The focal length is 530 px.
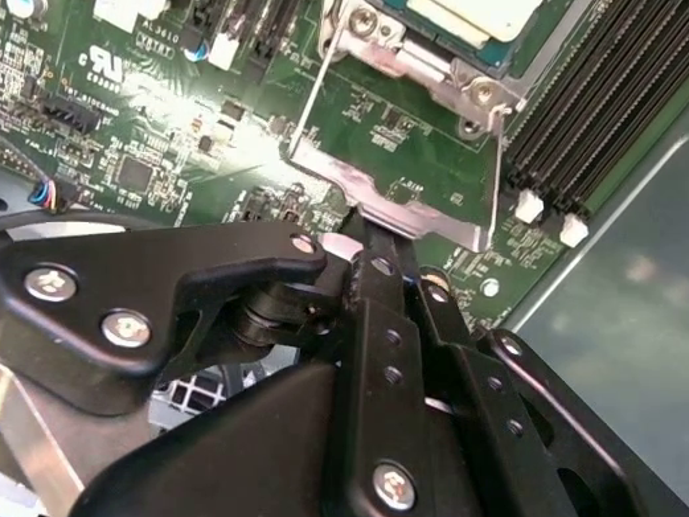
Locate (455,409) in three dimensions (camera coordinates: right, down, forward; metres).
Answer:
(0.019, 0.026, 0.092)

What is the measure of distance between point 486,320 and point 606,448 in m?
0.133

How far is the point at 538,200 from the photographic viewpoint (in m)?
0.184

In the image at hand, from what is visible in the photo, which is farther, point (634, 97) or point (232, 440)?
point (634, 97)

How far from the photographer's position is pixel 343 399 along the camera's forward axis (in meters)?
0.076

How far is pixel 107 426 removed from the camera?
0.220 ft

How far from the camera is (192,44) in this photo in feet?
0.512

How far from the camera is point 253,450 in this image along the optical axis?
0.065 metres

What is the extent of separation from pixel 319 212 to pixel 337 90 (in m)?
0.047

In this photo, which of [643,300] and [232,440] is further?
[643,300]

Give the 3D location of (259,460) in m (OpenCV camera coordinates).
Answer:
(-0.010, 0.025, 0.064)

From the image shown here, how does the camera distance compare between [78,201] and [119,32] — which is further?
[78,201]

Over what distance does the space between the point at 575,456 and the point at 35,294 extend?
96 mm

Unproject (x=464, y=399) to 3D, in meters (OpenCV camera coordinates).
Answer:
(0.021, 0.024, 0.090)

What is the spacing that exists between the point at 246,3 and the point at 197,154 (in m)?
0.055

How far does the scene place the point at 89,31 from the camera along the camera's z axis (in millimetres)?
170

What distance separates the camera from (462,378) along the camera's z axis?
0.094 meters

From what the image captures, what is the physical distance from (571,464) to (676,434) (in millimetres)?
105

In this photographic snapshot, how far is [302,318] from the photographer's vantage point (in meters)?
0.117

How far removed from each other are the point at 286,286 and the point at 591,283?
133 mm

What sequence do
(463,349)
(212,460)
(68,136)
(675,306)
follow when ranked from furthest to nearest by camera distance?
(68,136), (675,306), (463,349), (212,460)

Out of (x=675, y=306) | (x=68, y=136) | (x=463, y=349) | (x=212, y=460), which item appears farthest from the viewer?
(x=68, y=136)

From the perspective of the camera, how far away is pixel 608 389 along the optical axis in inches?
6.96
